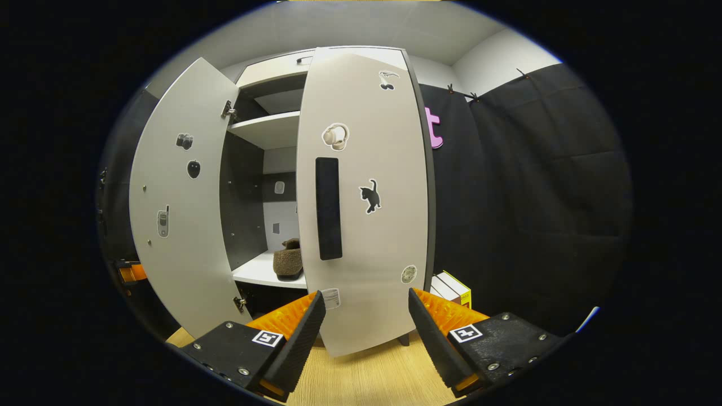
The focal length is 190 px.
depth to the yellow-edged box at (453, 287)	42.4 centimetres
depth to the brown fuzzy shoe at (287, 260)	39.3 centimetres
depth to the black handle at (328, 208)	27.1 centimetres
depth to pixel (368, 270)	32.6 centimetres
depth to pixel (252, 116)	47.2 centimetres
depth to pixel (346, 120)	30.8 centimetres
